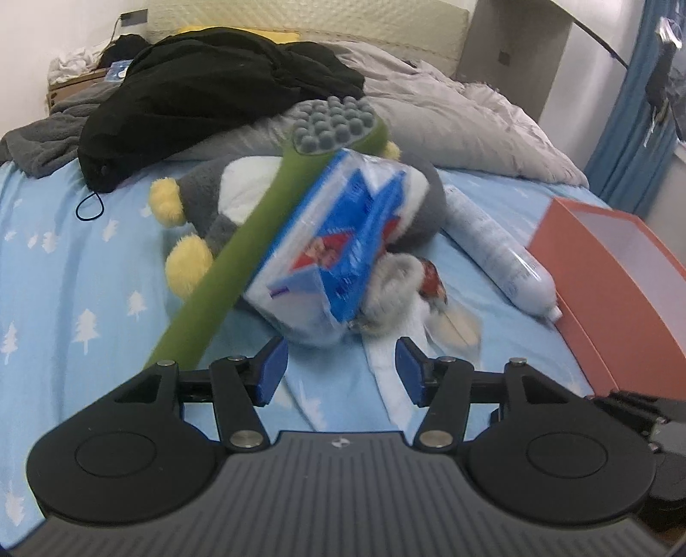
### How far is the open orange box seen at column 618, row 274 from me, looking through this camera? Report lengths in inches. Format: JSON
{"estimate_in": 9.7}

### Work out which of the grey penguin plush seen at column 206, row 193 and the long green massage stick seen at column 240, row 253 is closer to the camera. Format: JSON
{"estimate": "long green massage stick"}

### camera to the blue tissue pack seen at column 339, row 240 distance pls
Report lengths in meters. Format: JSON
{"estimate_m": 0.229}

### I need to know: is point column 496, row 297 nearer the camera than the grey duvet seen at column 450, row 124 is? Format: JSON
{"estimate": true}

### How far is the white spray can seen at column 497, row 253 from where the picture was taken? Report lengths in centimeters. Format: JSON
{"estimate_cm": 35.7}

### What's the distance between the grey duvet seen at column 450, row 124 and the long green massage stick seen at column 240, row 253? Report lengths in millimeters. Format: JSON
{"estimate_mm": 515}

